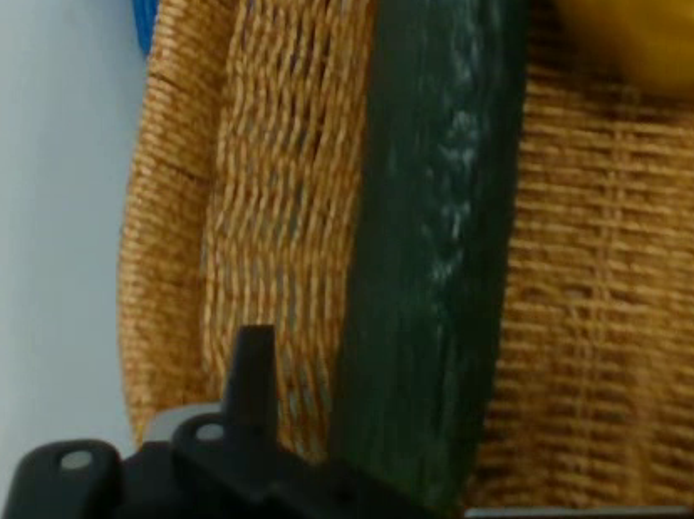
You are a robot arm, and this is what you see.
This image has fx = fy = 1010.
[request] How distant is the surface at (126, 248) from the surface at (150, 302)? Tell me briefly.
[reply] 1.4 centimeters
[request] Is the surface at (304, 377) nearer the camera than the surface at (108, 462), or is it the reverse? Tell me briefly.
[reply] That's the surface at (108, 462).
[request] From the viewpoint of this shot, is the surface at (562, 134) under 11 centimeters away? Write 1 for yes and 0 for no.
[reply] 0
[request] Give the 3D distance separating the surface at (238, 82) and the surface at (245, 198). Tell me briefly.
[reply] Around 3.1 centimeters.
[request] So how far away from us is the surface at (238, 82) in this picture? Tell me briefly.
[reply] 27.1 centimeters or so.
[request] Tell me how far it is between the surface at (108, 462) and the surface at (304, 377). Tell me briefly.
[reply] 13.6 centimeters or so.
